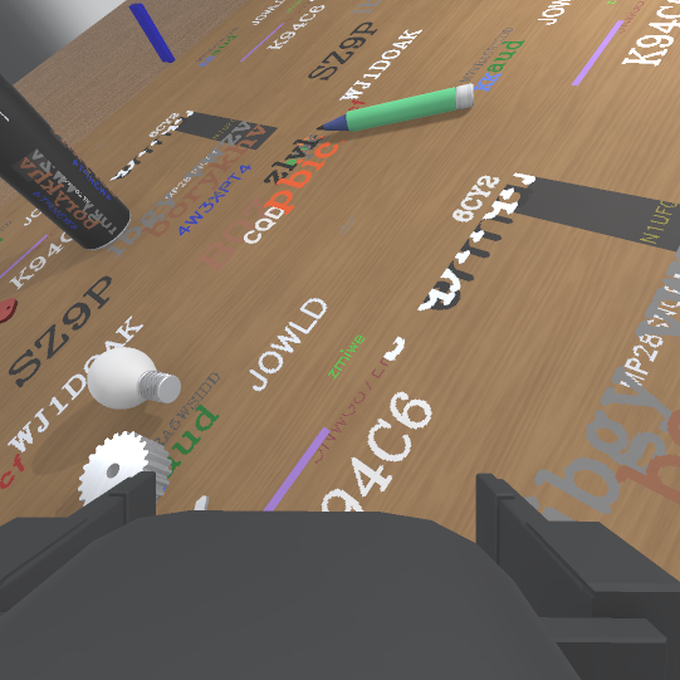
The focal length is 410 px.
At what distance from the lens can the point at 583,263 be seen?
21.8cm

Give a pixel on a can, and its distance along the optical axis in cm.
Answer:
(50, 171), 30.7 cm

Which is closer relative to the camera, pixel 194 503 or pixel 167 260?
pixel 194 503

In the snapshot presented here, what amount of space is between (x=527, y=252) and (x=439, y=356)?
81 millimetres

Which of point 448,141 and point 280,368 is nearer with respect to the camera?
point 280,368

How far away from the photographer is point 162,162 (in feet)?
1.370

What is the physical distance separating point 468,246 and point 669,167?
118mm

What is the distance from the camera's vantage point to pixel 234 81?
467mm

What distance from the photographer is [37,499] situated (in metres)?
0.248

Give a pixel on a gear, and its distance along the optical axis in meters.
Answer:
[123,464], 0.217 meters

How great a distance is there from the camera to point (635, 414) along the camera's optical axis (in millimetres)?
175

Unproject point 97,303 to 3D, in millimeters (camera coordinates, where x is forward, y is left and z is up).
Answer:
(329, 192, 29)

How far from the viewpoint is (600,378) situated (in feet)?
0.610

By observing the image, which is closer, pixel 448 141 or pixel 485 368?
pixel 485 368

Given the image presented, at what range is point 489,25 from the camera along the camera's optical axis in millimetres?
365

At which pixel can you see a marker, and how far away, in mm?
[404,109], 318 mm

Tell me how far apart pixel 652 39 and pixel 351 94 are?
0.751 feet

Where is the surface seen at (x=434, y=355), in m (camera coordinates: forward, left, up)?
(0.217, -0.050, -0.008)

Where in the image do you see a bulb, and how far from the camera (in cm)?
[130,380], 23.4 cm

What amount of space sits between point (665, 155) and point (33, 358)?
44.7 cm

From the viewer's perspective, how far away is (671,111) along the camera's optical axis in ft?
0.828

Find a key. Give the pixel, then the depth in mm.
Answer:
[3, 311], 359 mm
